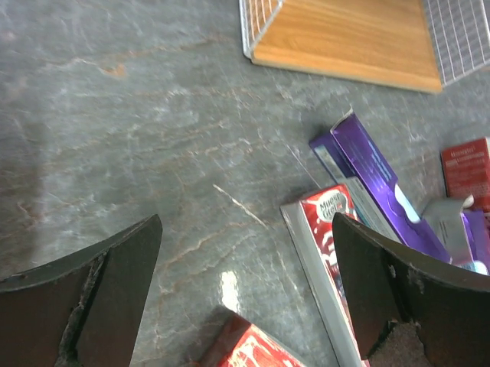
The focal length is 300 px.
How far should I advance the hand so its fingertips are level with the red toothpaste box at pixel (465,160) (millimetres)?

183

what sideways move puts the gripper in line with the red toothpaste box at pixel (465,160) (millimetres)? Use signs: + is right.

276

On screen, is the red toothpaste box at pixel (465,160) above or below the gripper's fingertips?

above

